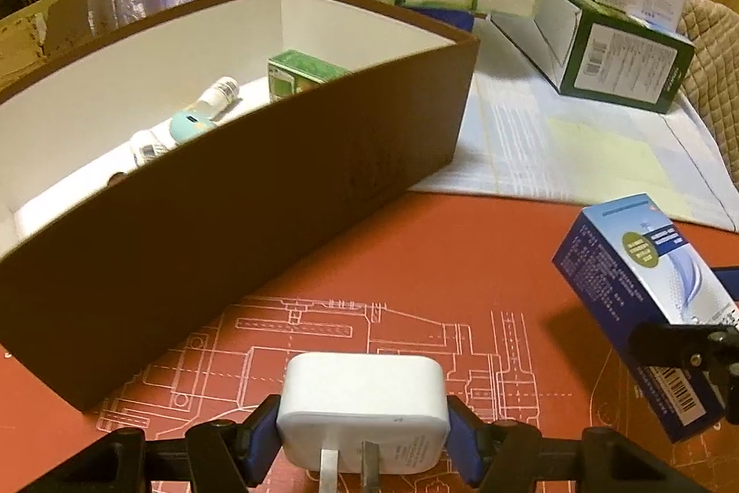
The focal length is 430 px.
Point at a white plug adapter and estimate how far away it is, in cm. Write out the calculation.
Position in the image: (362, 403)
Endpoints: (279, 431), (448, 415)
Apparent span = √((448 − 279)² + (431 − 415)²) = 170 px
Physical span ≈ 5.3 cm
Depth = focal length × physical span / apparent span = 430 × 5.3 / 170 = 13.4 cm
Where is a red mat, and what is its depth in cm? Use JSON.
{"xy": [431, 280], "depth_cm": 27.6}
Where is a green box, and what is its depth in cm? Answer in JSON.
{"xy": [296, 72], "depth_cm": 32.8}
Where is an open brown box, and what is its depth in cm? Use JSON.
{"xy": [236, 223], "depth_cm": 21.3}
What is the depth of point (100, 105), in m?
0.305
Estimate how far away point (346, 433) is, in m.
0.127
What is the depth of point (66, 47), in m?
0.753
